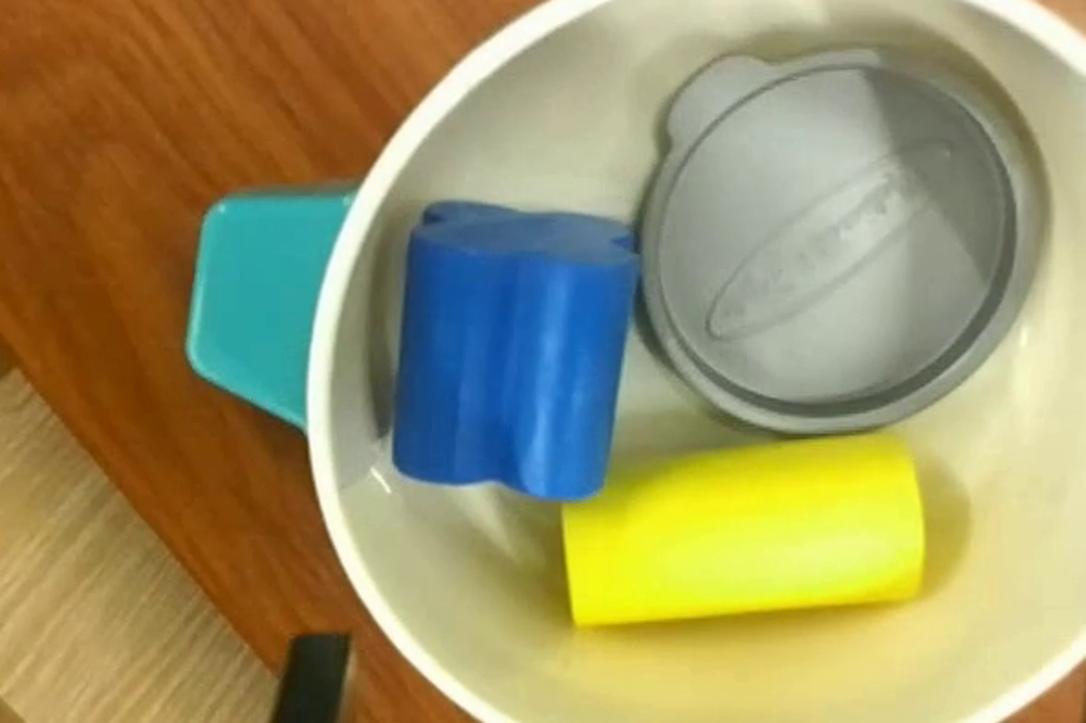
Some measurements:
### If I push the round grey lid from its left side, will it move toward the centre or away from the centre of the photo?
away from the centre

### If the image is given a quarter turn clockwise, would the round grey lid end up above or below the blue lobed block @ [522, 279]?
below

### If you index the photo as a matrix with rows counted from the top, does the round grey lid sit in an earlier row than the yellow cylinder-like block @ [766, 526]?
yes

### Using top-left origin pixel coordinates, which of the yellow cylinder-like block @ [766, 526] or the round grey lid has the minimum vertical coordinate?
the round grey lid

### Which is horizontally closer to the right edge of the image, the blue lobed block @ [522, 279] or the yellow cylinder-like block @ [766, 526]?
the yellow cylinder-like block

